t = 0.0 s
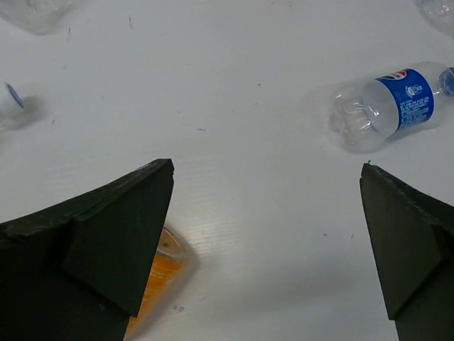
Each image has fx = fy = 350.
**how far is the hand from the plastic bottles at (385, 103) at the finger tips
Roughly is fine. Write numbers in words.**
two hundred four millimetres

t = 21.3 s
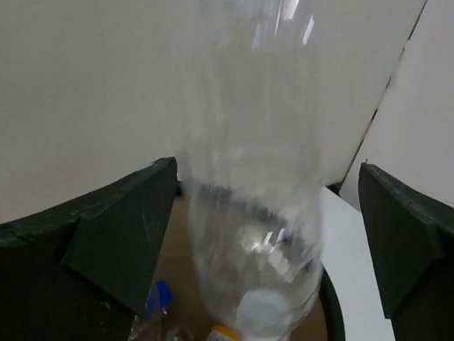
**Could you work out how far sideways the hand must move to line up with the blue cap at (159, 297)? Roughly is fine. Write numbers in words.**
left: ninety-two millimetres

